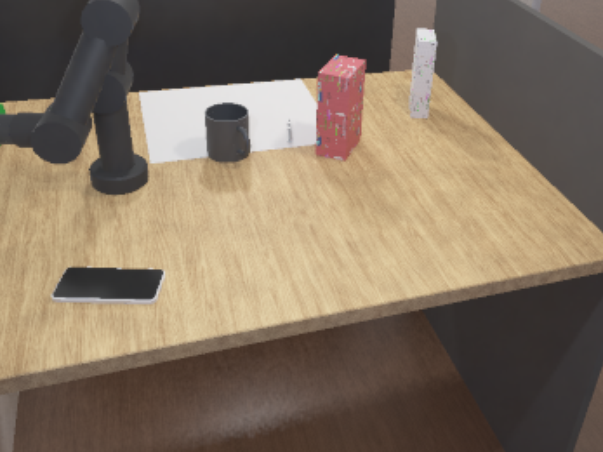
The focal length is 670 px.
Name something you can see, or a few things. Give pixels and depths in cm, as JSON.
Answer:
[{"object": "phone", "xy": [110, 285], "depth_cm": 99.3}, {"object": "mug", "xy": [226, 136], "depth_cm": 125.2}, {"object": "box", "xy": [423, 73], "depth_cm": 139.0}]

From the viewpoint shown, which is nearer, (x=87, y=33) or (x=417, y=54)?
(x=87, y=33)

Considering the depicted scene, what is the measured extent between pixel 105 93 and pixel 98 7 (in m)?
0.14

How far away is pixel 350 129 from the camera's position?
1.27 m

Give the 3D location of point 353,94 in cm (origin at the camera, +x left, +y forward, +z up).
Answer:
(-9.7, 124.0, 24.6)

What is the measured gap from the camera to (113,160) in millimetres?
1173

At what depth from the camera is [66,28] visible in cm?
172.8

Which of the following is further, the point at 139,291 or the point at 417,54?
the point at 417,54

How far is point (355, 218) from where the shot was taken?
114.3 cm

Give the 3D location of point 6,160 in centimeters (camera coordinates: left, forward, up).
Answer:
(53.5, 128.3, 12.2)

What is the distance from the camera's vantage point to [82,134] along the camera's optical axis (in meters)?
1.07

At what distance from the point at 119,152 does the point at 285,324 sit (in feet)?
1.46

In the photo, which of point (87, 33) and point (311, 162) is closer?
point (87, 33)

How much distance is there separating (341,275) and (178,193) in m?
0.35

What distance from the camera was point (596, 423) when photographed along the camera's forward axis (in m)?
1.67

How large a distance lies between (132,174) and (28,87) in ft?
2.57

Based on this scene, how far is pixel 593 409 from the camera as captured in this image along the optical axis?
1702 millimetres

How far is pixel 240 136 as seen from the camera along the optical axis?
4.144 ft
